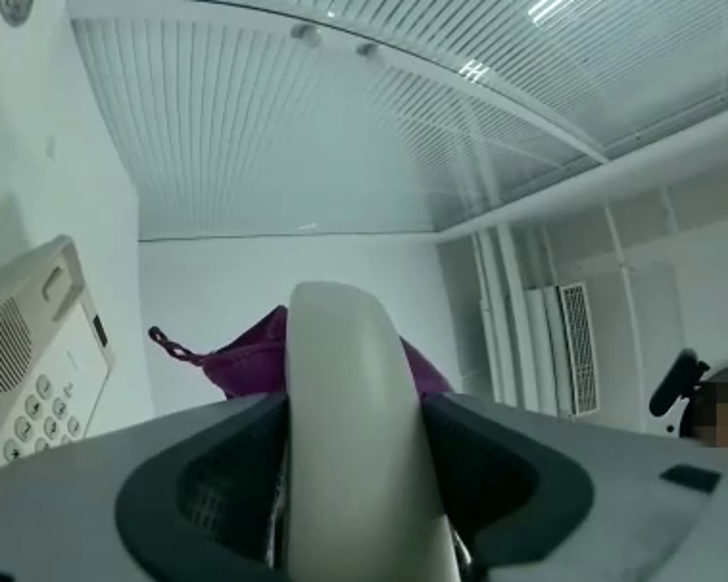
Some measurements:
(1) What distance is the surface at (438, 485) from the camera at?
Solution: 3.5 in
(2) What distance is the surface at (396, 463) from the camera at?
Solution: 3.3 in
(3) What distance is the surface at (367, 18) from the camera at?
Solution: 12.7 in
(4) What distance is the surface at (433, 479) from the camera at?
Solution: 3.5 in
(5) What distance is the surface at (350, 89) from the camera at?
Solution: 19.3 in
